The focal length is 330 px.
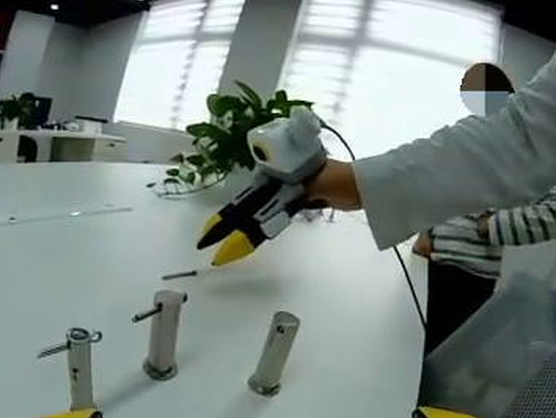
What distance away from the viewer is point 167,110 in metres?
3.613

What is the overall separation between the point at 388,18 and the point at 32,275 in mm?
3033

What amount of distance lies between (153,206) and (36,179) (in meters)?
0.350

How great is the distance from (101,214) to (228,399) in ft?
1.522

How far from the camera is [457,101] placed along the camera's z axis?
2.216 metres

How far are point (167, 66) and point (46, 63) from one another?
254.7 centimetres

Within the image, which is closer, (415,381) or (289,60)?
(415,381)

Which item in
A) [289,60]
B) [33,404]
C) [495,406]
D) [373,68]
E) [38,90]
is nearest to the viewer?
[33,404]

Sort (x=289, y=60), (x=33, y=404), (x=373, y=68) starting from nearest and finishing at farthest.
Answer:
(x=33, y=404) → (x=373, y=68) → (x=289, y=60)

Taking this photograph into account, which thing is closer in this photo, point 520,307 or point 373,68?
point 520,307

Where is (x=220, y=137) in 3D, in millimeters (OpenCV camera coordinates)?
(-156, -203, 907)

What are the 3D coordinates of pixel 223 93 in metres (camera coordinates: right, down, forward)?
(-0.513, -1.169, 3.158)

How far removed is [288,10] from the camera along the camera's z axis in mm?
2828

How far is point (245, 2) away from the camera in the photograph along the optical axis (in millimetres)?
3047

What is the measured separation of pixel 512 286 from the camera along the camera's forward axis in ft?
0.978

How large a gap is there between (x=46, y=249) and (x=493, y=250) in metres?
1.131

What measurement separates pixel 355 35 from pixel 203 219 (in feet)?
8.459

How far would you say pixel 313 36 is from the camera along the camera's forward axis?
2.749 metres

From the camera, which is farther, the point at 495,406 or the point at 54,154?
the point at 54,154

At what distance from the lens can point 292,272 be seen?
526 mm

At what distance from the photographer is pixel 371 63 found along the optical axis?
252.5 centimetres

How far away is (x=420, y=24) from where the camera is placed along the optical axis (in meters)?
2.314

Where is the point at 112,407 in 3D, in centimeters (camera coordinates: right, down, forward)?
(-10.7, 12.5, 16.6)
